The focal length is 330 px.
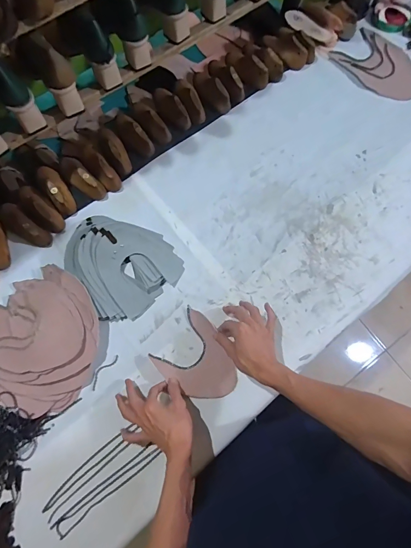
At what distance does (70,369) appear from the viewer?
621 mm

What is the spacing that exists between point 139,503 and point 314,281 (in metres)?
0.548

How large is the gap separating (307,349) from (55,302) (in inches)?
20.22

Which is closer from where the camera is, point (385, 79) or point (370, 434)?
point (370, 434)

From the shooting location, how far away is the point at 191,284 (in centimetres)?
70.7

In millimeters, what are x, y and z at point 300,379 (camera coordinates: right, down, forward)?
(144, 159, 493)

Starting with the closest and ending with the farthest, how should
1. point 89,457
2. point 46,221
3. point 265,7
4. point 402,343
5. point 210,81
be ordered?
point 89,457 → point 46,221 → point 210,81 → point 265,7 → point 402,343

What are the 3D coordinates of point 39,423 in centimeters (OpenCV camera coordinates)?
(-31.5, 28.4, 61.9)

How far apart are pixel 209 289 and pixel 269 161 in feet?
1.161

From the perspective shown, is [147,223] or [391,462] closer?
[391,462]

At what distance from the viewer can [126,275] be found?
0.676 m

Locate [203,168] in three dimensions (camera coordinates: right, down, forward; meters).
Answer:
(-0.005, -0.255, 0.789)

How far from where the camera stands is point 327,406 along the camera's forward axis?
1.464ft

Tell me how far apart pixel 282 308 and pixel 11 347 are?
1.787 feet

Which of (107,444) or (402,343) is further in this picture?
(402,343)

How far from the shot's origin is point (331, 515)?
0.916 ft

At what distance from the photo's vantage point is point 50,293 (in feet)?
2.156

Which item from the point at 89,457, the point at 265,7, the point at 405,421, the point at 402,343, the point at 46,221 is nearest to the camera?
the point at 405,421

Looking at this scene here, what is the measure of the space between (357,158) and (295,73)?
287mm

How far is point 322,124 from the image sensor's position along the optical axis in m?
0.836

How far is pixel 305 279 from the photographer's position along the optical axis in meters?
0.719

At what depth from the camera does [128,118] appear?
31.48 inches

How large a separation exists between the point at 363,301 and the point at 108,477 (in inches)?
24.23
